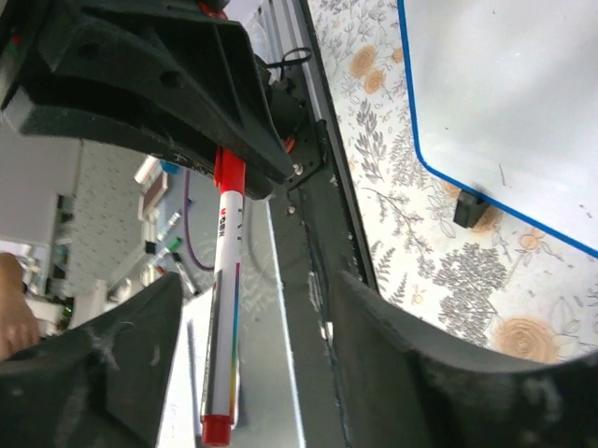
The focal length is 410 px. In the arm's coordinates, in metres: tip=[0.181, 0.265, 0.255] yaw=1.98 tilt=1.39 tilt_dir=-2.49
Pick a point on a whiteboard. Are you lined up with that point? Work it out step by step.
Whiteboard: at (527, 69)
Where the gripper would land if lowered straight down: (535, 332)
Offset right in the image ≈ 0.068 m
Offset up in the image ≈ 0.127 m
Image right, in the arm's axes = (cos(yaw), sin(yaw)) = (cos(1.98), sin(1.98)) = (-0.398, 0.917)
Image up, in the arm's axes = (-sin(yaw), cos(yaw)) = (-0.917, -0.398)
Move = offset right × image right + offset up × image up = 0.068 × (-0.398, 0.917) + 0.127 × (-0.917, -0.398) = (-0.144, 0.012) m
New position = tip + move = (0.181, 0.265) + (-0.144, 0.012) = (0.037, 0.277) m
Distance to move = √((-0.144)² + 0.012²) = 0.144 m
Lined up (within 0.02 m)? 0.144 ≥ 0.02, so no
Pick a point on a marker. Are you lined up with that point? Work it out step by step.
Marker: at (220, 394)
Where the gripper would land if lowered straight down: (535, 332)
Offset right in the image ≈ 0.003 m
Offset up in the image ≈ -0.039 m
Image right, in the arm's axes = (cos(yaw), sin(yaw)) = (cos(1.98), sin(1.98)) = (-0.398, 0.917)
Image up, in the arm's axes = (-sin(yaw), cos(yaw)) = (-0.917, -0.398)
Move = offset right × image right + offset up × image up = 0.003 × (-0.398, 0.917) + (-0.039) × (-0.917, -0.398) = (0.035, 0.018) m
New position = tip + move = (0.181, 0.265) + (0.035, 0.018) = (0.216, 0.283) m
Distance to move = √(0.035² + 0.018²) = 0.039 m
Lined up (within 0.02 m)? 0.039 ≥ 0.02, so no
